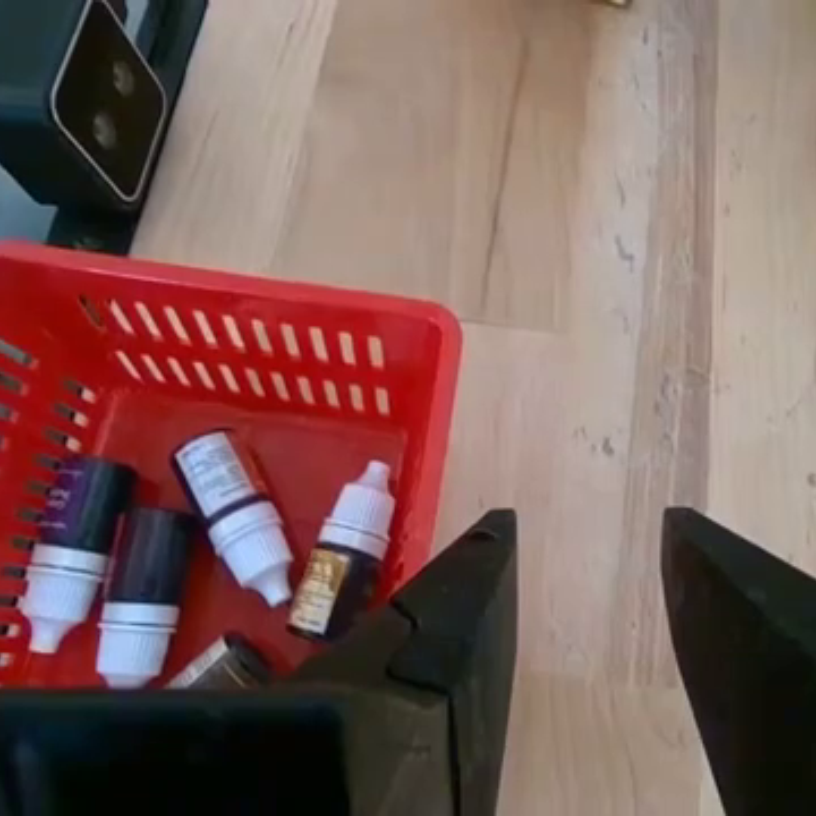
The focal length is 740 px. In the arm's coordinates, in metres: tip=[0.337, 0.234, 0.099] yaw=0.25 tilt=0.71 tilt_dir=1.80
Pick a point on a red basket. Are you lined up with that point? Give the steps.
Red basket: at (100, 354)
Where the gripper would land, going straight down: (552, 604)
Error right in the image ≈ -0.120 m
Error up in the image ≈ 0.061 m
Image right, in the arm's axes = (cos(yaw), sin(yaw)) = (cos(0.25), sin(0.25)) = (0.969, 0.247)
Image up, in the arm's axes = (-sin(yaw), cos(yaw)) = (-0.247, 0.969)
Move = error right × image right + error up × image up = -0.120 × (0.969, 0.247) + 0.061 × (-0.247, 0.969) = (-0.131, 0.029) m
Target = tip + move = (0.337, 0.234) + (-0.131, 0.029) = (0.206, 0.263) m
Length of the move = √((-0.131)² + 0.029²) = 0.134 m
Lined up (within 0.02 m)? 0.134 ≥ 0.02, so no
